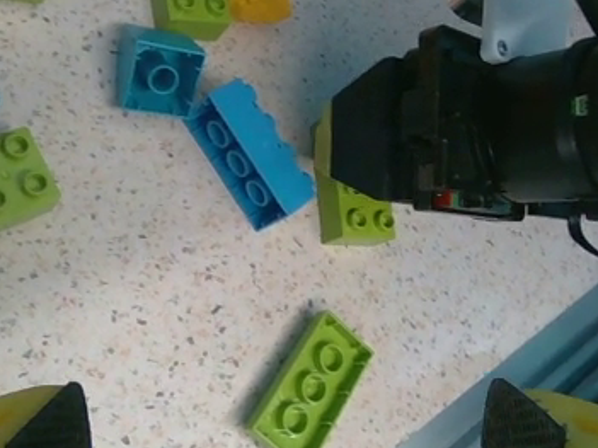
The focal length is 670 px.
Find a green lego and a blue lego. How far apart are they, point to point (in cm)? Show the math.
Green lego: pixel (304, 402), depth ≈ 28.8 cm
Blue lego: pixel (232, 128), depth ≈ 28.6 cm
Gap in the image plane ≈ 12.3 cm
Depth gap = 28.8 - 28.6 = 0.2 cm
Total distance = √(gap in the image plane² + depth gap²) = √(12.3² + 0.2²) = 12.3 cm
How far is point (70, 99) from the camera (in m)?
0.29
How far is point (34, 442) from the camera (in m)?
0.07
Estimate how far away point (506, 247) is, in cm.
38.9
